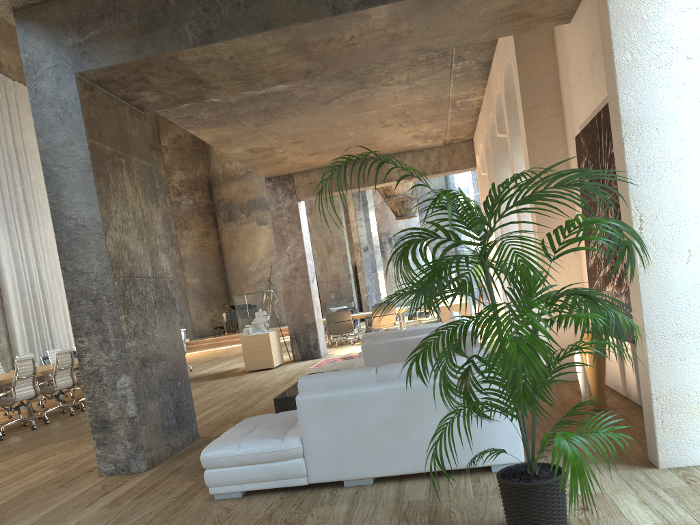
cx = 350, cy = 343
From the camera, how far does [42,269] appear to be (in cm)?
1708

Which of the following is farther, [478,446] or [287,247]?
[287,247]

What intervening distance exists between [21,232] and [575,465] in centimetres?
1772

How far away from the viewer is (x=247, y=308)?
39.6 metres

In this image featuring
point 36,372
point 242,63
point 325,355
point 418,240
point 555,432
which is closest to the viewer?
point 555,432

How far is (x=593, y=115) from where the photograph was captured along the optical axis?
4953mm

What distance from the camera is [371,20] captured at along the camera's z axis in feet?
15.2

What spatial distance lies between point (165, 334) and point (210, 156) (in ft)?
77.0

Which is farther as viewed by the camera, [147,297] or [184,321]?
[184,321]

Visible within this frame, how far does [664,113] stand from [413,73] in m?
5.05

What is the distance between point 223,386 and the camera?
10197 mm

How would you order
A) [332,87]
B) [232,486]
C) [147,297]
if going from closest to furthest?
[232,486] → [147,297] → [332,87]

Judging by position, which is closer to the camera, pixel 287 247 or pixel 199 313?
pixel 287 247

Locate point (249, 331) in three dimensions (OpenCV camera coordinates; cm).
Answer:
(-375, -44, 2232)

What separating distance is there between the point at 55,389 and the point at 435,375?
814cm

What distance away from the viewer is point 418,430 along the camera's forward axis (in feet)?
12.1

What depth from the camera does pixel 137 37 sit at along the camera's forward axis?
468 centimetres

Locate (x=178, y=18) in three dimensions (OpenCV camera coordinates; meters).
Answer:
(-1.32, -2.50, 4.62)

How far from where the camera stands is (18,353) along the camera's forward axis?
1579 centimetres

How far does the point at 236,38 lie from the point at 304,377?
2.68 metres

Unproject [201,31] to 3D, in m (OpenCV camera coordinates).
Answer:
(-1.14, -2.39, 4.60)

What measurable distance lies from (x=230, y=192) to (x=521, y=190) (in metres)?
25.4

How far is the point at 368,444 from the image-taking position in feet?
12.3
